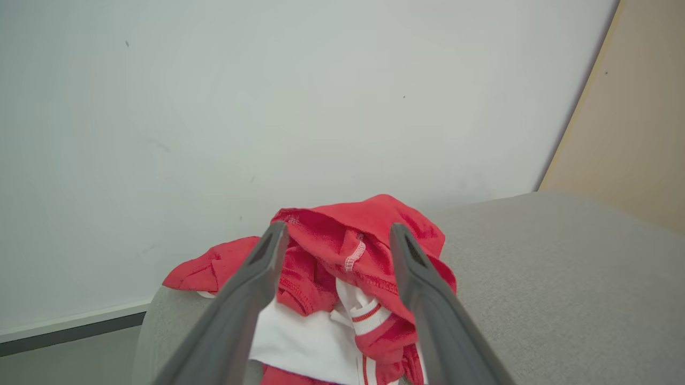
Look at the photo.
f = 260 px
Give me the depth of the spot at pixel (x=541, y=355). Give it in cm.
22.9
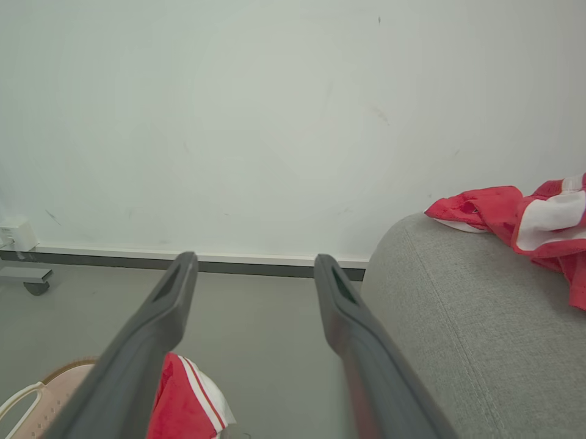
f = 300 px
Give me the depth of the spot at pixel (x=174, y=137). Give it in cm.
68.8
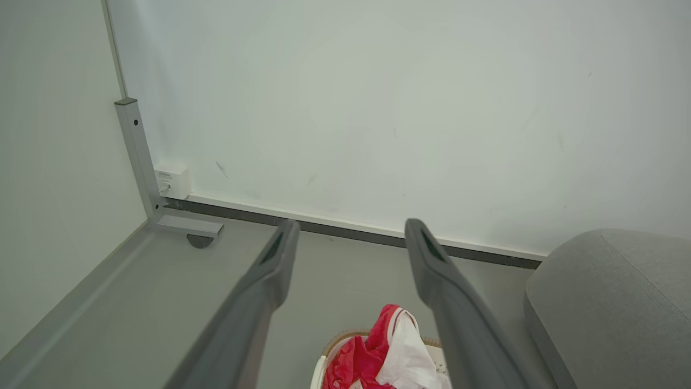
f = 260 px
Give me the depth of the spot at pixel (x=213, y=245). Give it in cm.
76.4
